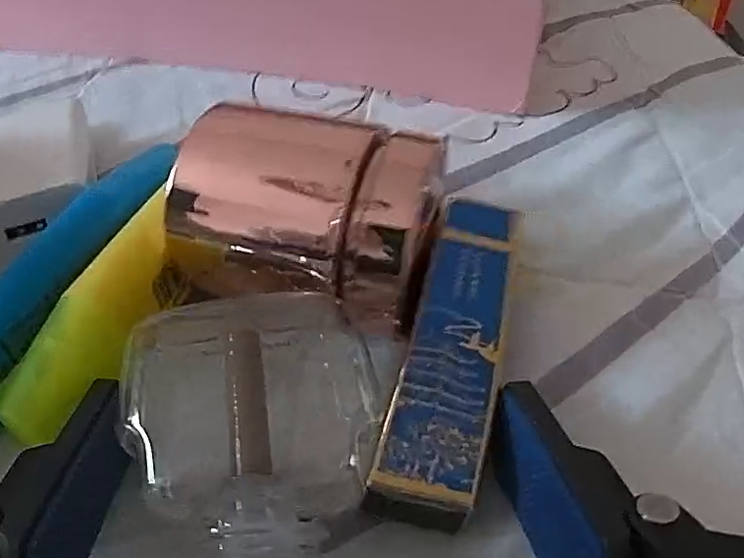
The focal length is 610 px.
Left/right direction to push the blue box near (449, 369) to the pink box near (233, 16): left.
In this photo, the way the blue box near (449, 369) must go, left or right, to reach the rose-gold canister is left.
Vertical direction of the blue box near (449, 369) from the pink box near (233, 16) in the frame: down
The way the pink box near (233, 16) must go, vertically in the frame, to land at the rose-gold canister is down.
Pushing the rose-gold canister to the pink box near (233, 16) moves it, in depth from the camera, farther
